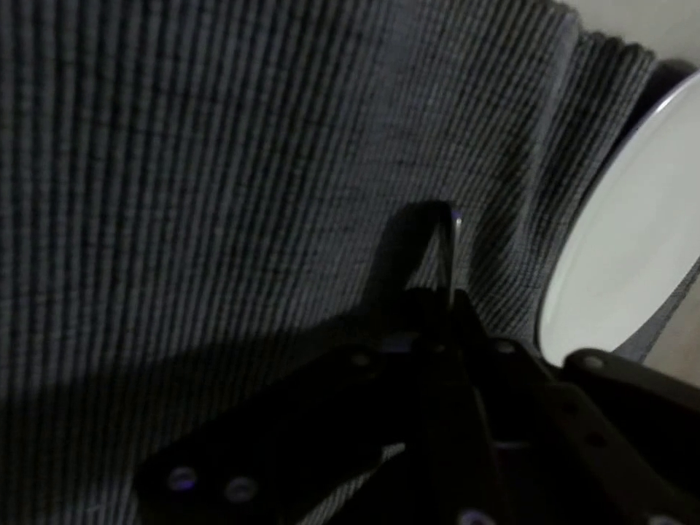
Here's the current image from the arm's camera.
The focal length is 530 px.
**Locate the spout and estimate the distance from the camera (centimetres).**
spout not found

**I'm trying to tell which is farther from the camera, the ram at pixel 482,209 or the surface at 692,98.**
can't see any ram

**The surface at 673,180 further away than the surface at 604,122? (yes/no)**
yes

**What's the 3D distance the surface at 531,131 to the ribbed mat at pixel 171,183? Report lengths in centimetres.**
10.5

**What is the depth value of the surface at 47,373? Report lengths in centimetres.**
10.9

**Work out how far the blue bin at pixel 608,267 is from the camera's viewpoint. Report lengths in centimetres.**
no blue bin in view

